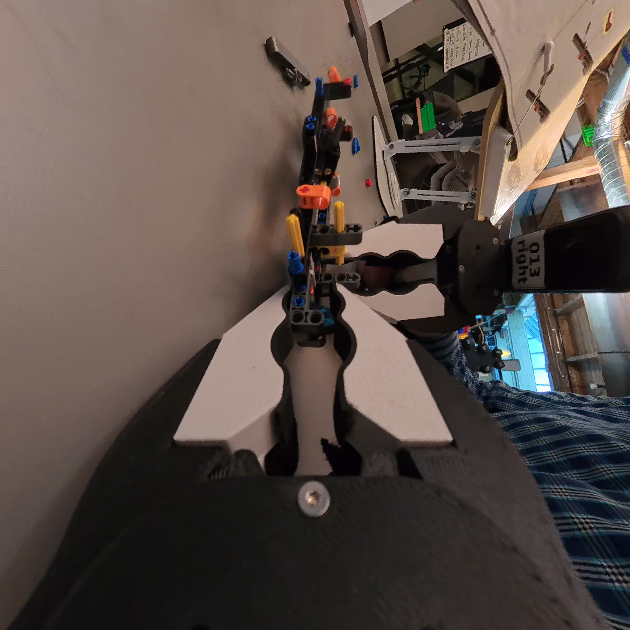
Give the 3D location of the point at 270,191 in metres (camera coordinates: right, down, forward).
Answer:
(-0.026, -0.073, 0.156)

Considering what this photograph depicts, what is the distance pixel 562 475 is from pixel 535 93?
43.2 centimetres

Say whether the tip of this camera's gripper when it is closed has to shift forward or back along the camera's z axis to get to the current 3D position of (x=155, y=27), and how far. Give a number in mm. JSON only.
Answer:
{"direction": "back", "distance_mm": 52}

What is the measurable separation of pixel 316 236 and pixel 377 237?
0.066 metres

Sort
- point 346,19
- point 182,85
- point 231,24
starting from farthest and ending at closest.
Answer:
point 346,19, point 231,24, point 182,85

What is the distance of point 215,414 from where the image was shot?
0.069 metres

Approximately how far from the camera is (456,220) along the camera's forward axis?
19.7 centimetres

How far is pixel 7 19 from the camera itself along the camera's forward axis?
2.52 inches

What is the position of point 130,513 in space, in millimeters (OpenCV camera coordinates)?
(-35, 38, 51)

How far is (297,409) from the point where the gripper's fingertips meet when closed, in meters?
0.072

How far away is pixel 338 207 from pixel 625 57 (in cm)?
485.1

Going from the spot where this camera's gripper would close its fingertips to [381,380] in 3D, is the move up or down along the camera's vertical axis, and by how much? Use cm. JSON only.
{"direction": "down", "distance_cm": 3.5}

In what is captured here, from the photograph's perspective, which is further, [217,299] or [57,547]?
[217,299]

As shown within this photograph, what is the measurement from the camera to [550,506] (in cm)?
18.6

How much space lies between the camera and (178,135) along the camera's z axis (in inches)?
4.08

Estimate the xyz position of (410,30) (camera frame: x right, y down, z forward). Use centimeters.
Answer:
(157.7, -469.2, 435.7)

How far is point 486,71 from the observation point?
14.926 ft

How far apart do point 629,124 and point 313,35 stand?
5242 mm

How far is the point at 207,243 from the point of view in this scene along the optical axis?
110 millimetres

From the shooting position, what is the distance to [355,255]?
0.550ft

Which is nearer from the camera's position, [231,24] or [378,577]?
[378,577]

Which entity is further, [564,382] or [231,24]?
[564,382]

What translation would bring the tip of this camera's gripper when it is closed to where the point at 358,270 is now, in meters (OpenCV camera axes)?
(0.045, -0.031, 0.122)

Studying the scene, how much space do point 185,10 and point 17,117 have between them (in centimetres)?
9.9

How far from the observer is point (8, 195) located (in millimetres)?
61

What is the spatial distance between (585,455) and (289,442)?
0.837ft

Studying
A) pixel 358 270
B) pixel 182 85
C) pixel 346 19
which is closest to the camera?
pixel 182 85
